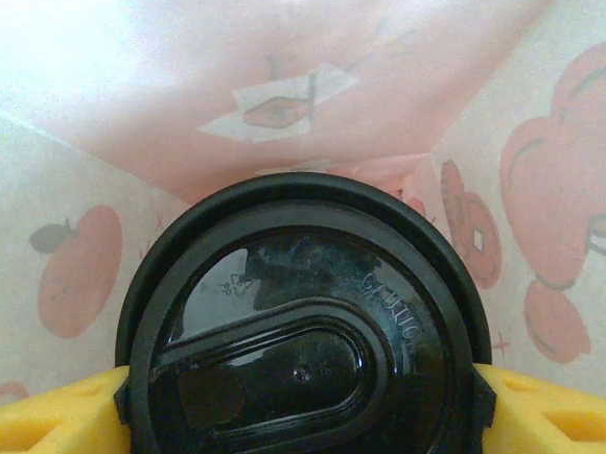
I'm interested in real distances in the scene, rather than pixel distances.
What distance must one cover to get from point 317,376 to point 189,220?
1.76 inches

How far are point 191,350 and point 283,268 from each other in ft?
0.08

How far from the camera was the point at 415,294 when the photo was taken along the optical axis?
8.8 centimetres

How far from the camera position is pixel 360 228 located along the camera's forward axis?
3.44 inches

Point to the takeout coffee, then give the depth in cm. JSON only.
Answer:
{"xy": [302, 350], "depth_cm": 8.7}

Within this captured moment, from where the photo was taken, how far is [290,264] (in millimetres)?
88

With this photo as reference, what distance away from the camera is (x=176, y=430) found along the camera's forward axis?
0.272 feet

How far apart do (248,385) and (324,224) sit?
0.04 m

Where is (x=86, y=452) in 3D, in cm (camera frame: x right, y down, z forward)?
(-3.5, 3.7, 6.5)

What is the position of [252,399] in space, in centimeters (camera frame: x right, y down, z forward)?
(-1.1, 3.6, 8.6)

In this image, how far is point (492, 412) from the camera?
75mm

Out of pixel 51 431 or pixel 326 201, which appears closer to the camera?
pixel 51 431

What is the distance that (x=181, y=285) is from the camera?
0.09 meters

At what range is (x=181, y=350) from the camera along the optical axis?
85 millimetres

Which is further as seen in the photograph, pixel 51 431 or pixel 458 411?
pixel 458 411

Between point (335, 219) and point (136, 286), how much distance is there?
47 millimetres

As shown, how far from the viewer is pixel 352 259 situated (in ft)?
0.29
